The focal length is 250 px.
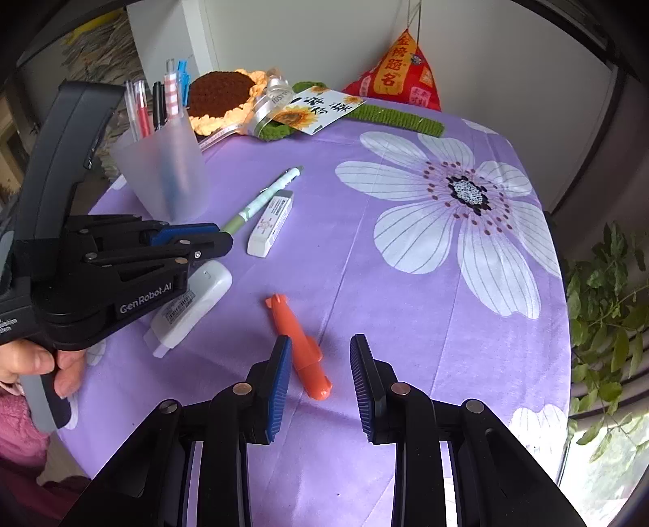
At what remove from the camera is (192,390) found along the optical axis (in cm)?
13.0

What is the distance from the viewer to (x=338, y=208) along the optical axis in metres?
0.201

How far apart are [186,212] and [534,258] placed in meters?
0.322

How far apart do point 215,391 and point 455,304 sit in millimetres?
165

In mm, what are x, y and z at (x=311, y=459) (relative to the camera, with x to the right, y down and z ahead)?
(-6, 100, 110)

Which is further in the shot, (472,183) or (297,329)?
(472,183)

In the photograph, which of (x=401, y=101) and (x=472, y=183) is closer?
(x=472, y=183)

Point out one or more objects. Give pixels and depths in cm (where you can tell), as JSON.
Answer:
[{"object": "white correction-tape case", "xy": [190, 304], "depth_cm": 14.3}, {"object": "crocheted sunflower", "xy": [227, 97], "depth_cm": 25.2}, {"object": "orange pen", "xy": [298, 346]}]

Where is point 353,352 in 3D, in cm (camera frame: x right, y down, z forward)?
(1.5, 3.5, 11.2)

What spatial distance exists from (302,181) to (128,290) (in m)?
0.181

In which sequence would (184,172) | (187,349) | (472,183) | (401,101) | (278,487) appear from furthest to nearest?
1. (401,101)
2. (472,183)
3. (184,172)
4. (187,349)
5. (278,487)

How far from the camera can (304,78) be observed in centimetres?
48.3

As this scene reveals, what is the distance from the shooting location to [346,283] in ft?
0.543

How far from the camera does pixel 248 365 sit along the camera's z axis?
13.9cm

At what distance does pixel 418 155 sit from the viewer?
9.51 inches

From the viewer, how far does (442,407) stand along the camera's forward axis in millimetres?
71

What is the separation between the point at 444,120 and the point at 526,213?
0.199 meters

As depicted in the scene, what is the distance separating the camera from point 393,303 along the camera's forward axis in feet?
0.514
